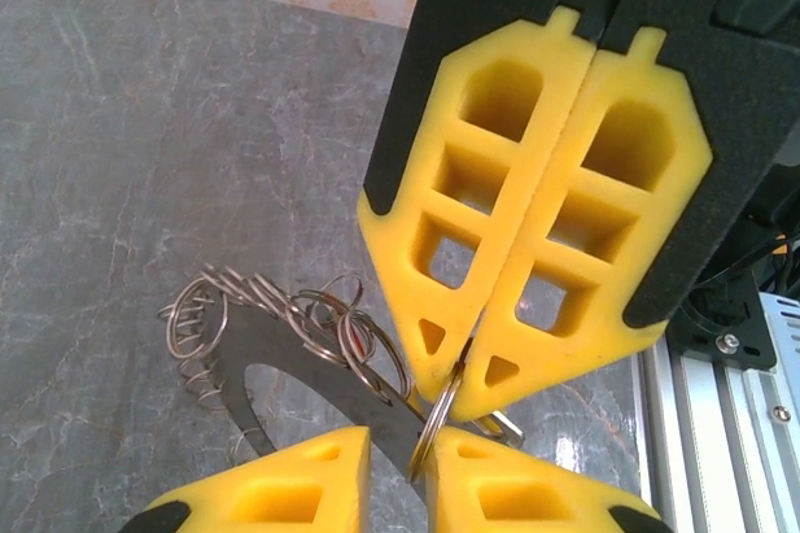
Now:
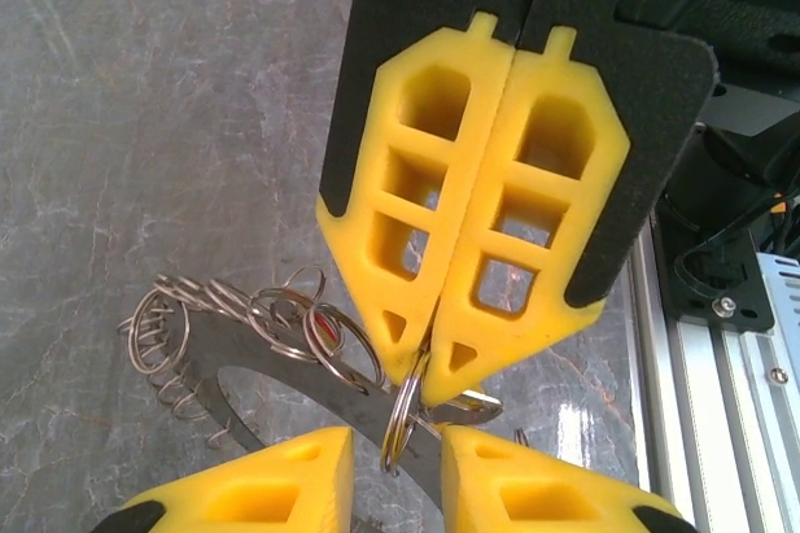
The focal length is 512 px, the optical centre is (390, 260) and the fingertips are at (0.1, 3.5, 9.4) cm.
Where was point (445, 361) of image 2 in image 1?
[481, 375]
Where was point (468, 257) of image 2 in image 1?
[521, 267]
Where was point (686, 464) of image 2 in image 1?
[689, 498]
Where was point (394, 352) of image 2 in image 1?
[429, 363]
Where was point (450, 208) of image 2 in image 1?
[507, 213]
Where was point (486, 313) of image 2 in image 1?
[533, 328]
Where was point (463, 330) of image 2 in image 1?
[505, 344]
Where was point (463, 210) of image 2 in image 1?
[521, 216]
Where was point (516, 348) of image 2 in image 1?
[563, 367]
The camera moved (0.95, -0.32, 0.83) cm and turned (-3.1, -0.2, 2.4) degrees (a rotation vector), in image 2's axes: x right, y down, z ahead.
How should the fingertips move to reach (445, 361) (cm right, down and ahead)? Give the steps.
Same point in image 1: (481, 375)
Lens distortion: small
Corrected for the turn = (481, 375) rotated by (3.1, 0.2, -2.4) degrees = (486, 342)
Disparity in x = 486 − 445 = 41 px
Pixels from centre = 486 − 390 = 96 px
Depth = (focal length × move right − pixels from centre × move ahead) ÷ disparity = (512 × 0.95 − 96 × 0.83) ÷ 41 = (486.4 − 79.68) ÷ 41 = 406.72 ÷ 41 = 9.9 cm
Right of the camera = (x − centre x) × depth ÷ focal length = (445 − 390) × 9.9 ÷ 512 = 1.1 cm
Down from the camera = (y − centre y) × depth ÷ focal length = (361 − 260) × 9.9 ÷ 512 = 2.0 cm
Offset = (right, down, depth) − fingertips = (1.1, 2.0, 9.9) − (0.1, 3.5, 9.4) = (1.0, -1.5, 0.5) cm
Between the fingers? maybe
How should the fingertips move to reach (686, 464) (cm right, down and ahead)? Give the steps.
Same point in image 1: (689, 498)
Lens distortion: small
Corrected for the turn = (689, 498) rotated by (3.1, 0.2, -2.4) degrees = (694, 453)
Disparity in y = 453 − 464 = -11 px
Pixels from centre = 453 − 260 = 193 px
Depth = (focal length × move down − pixels from centre × move ahead) ÷ disparity = (512 × (-0.32) − 193 × 0.83) ÷ (-11) = (-163.84 − 160.19) ÷ (-11) = -324.03 ÷ (-11) = 29.5 cm
Right of the camera ≈ 17.3 cm
Down from the camera ≈ 11.9 cm
Offset = (right, down, depth) − fingertips = (17.3, 11.9, 29.5) − (0.1, 3.5, 9.4) = (17.2, 8.4, 20.1) cm
Between the fingers? no
